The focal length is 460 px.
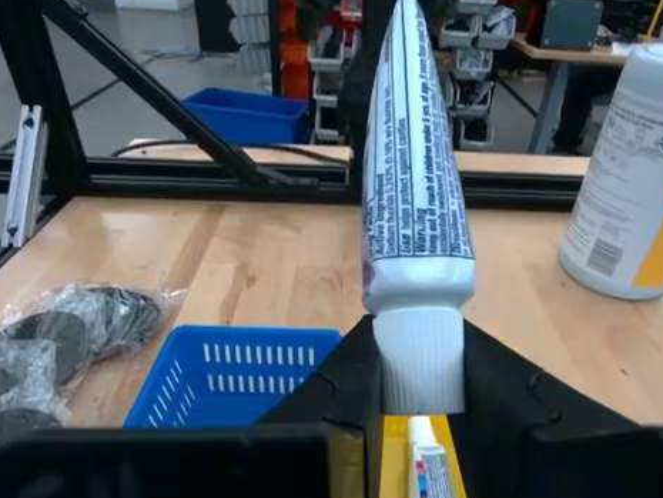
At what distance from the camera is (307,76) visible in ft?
7.86

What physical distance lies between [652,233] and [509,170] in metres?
0.28

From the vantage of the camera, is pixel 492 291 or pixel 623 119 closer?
pixel 623 119

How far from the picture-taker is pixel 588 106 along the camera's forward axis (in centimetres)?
230.3

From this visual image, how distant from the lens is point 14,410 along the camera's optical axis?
0.29 meters

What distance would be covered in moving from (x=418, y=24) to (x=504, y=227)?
458 mm

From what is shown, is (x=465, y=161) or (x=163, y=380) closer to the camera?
(x=163, y=380)

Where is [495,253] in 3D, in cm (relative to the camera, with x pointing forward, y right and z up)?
(48.7, 17.7, -0.5)

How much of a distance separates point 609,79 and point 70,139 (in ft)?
8.03

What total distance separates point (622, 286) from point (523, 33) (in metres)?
1.90

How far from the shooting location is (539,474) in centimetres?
5.3

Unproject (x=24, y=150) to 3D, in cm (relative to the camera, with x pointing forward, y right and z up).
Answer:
(50.7, -32.1, 10.4)

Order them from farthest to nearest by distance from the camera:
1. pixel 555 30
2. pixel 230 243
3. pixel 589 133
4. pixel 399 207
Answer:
pixel 589 133, pixel 555 30, pixel 230 243, pixel 399 207

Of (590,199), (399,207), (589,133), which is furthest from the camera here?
(589,133)

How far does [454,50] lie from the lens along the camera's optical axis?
194.4cm

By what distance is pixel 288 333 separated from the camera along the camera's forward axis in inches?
12.10

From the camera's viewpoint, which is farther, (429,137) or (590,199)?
(590,199)

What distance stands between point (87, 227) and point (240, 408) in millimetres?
308

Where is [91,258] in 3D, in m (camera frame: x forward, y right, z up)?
(0.469, -0.234, -0.010)

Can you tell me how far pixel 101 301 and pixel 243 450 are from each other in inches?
15.21

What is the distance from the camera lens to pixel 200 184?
1.845ft

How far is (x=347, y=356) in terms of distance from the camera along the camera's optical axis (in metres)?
0.08

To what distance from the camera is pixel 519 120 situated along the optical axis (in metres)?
3.22
